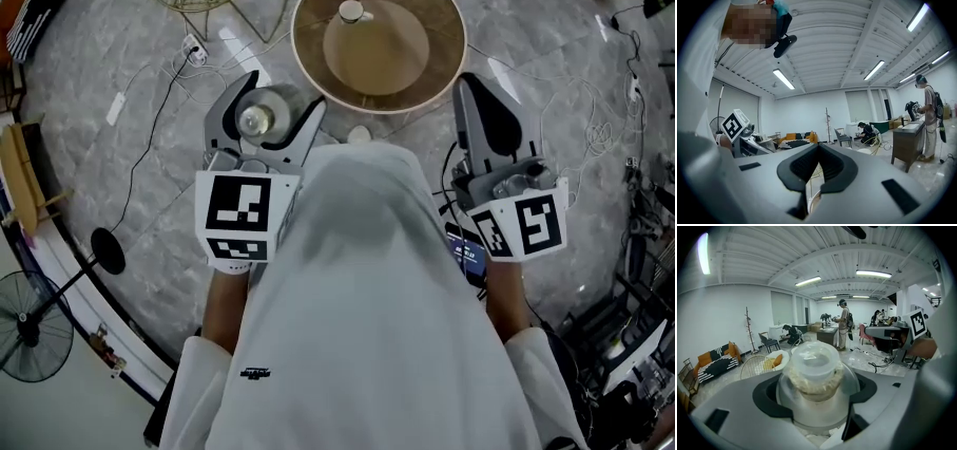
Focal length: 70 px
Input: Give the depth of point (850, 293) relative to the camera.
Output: 12.7 feet.
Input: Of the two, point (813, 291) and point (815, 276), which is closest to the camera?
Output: Point (815, 276).
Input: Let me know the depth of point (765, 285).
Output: 7.0 feet.
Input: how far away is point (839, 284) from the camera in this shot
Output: 10.3 feet.
